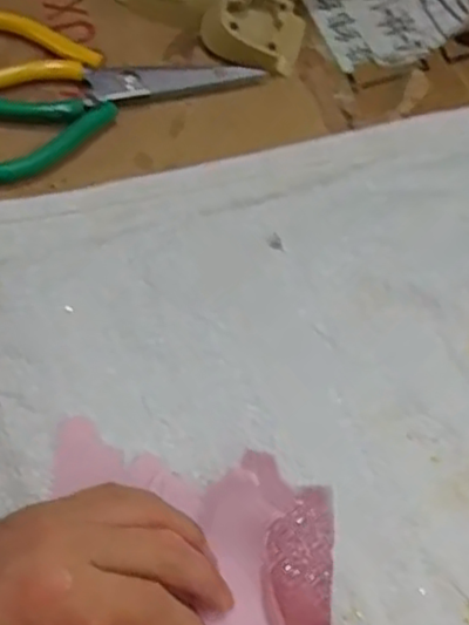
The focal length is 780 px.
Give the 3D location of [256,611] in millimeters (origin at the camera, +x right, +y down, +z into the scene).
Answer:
(9, 130, 333)

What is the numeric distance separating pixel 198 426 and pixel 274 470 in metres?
0.052

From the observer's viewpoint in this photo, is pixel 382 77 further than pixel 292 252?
Yes

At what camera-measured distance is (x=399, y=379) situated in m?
0.401

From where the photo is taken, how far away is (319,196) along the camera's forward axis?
436mm

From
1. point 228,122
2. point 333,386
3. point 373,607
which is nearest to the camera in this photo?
point 373,607

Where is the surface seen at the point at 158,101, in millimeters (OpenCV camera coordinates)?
(-43, -116, 436)

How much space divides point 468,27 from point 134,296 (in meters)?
0.257

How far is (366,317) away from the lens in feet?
1.353

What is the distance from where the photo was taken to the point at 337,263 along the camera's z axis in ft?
1.384

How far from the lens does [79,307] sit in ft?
1.271

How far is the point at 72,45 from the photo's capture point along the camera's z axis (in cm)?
43.3

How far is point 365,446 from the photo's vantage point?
38.4 centimetres

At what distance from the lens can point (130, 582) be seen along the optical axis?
0.924ft

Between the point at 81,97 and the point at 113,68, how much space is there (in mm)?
23

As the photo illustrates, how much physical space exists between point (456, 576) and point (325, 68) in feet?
0.932

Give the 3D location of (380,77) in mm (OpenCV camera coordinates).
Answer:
(81, -131, 464)

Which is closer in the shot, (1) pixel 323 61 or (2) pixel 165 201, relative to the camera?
(2) pixel 165 201

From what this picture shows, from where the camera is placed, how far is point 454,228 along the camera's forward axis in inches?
17.02

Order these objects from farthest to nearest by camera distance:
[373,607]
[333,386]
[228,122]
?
[228,122], [333,386], [373,607]

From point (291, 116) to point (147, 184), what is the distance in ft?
0.305

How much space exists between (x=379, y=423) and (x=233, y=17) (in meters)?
0.235

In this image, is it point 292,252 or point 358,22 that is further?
point 358,22
